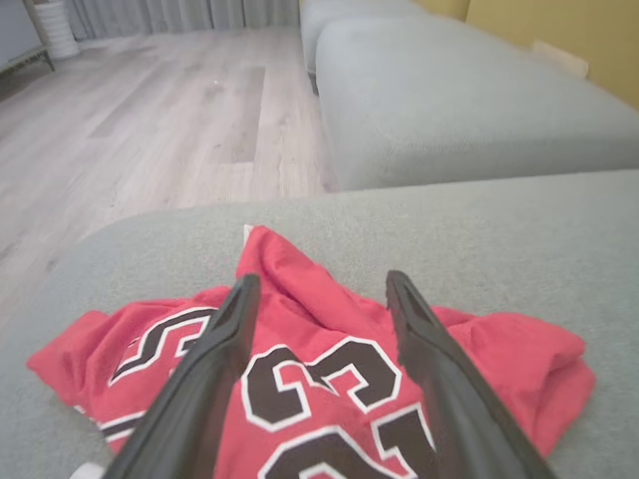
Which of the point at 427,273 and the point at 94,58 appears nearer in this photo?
the point at 427,273

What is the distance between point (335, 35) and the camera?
1122 mm

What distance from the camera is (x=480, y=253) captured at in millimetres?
271

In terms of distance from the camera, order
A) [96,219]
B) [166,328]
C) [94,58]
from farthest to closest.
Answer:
[94,58], [96,219], [166,328]

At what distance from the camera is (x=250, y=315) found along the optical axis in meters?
0.090

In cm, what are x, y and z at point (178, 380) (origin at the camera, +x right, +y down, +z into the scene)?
(-2.9, 2.9, 6.6)

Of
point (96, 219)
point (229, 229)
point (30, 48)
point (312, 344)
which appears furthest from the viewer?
point (30, 48)

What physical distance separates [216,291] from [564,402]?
19.7 cm

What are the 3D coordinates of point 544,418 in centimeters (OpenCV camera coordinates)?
(11.7, 9.3, 16.0)

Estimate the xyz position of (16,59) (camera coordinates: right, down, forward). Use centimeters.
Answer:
(-184.7, -110.2, 192.9)

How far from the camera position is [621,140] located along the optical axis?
54.4cm

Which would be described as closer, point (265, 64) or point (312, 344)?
point (312, 344)

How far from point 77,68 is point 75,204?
1898mm

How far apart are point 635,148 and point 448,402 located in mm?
747

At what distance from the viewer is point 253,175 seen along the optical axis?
1109mm

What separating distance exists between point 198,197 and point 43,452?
911 mm

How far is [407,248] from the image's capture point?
28.3cm

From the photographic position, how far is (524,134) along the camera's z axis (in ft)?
1.760

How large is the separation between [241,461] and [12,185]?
4.856ft

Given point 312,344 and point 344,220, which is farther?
point 344,220

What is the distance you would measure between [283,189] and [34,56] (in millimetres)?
2540

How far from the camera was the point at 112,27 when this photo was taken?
299.4cm

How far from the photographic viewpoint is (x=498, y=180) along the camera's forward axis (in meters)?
0.377
